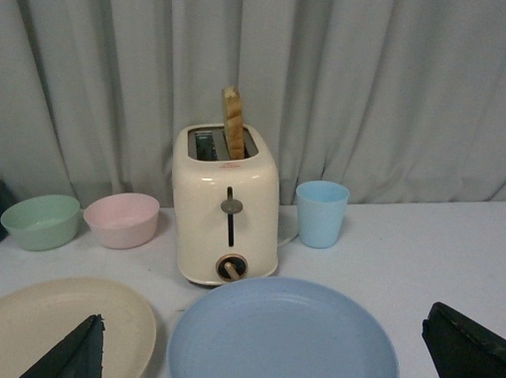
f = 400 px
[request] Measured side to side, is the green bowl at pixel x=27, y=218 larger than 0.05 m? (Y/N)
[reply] Y.
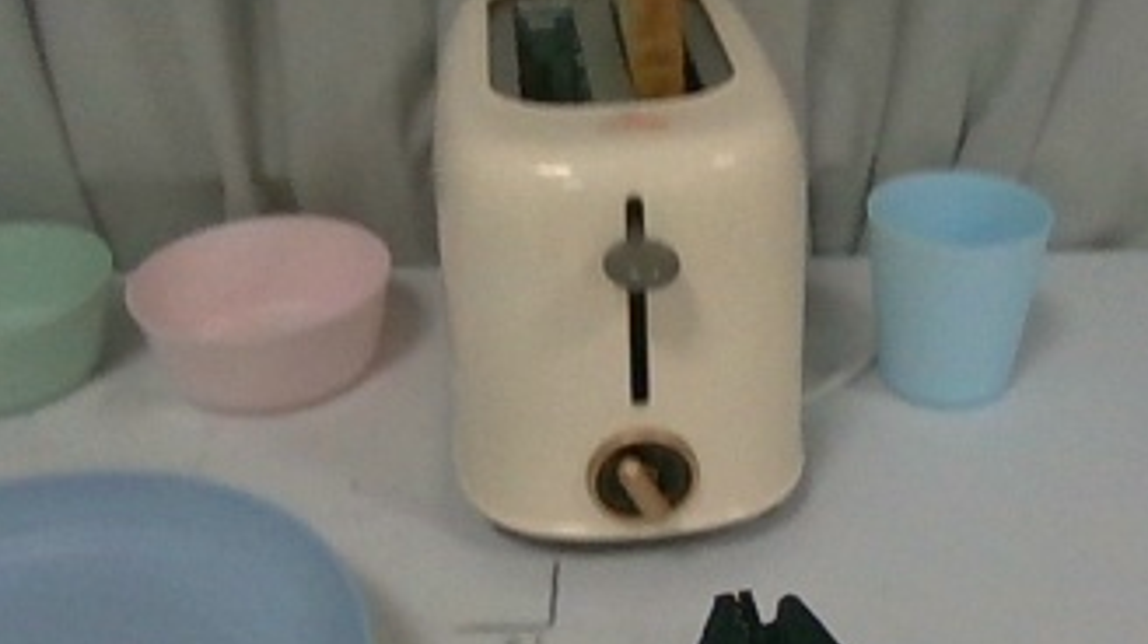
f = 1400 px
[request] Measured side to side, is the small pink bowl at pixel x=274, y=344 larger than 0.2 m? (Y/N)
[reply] N.
